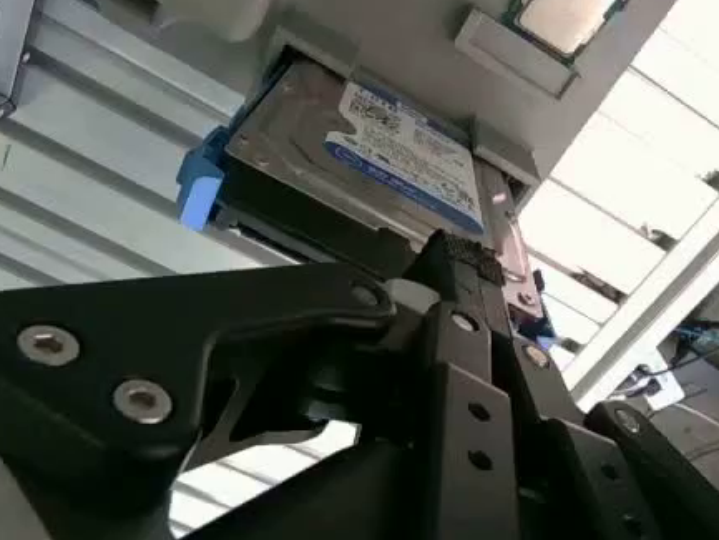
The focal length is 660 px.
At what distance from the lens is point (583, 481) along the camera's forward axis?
8.5 cm

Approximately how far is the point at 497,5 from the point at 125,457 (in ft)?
0.881

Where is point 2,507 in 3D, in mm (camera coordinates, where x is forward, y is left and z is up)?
(72, 39, -26)

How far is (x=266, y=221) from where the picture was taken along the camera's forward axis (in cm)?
18.4

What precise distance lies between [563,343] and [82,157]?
0.923 ft

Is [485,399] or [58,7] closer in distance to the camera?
[485,399]

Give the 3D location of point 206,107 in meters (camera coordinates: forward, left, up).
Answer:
(0.332, 0.073, 0.078)

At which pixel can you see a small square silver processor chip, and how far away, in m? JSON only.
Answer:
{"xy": [565, 4], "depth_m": 0.275}

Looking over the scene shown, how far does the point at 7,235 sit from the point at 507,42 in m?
0.283

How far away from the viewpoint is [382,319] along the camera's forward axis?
0.108 metres

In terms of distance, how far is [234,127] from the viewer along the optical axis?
197 millimetres

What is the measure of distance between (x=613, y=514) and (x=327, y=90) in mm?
205

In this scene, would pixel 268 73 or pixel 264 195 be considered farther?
pixel 268 73

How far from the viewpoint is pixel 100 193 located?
360 millimetres

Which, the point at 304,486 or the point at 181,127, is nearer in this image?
the point at 304,486

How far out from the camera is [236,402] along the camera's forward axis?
98 millimetres

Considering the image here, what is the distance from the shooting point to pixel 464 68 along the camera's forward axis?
29.9 cm

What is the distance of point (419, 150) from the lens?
0.821 ft
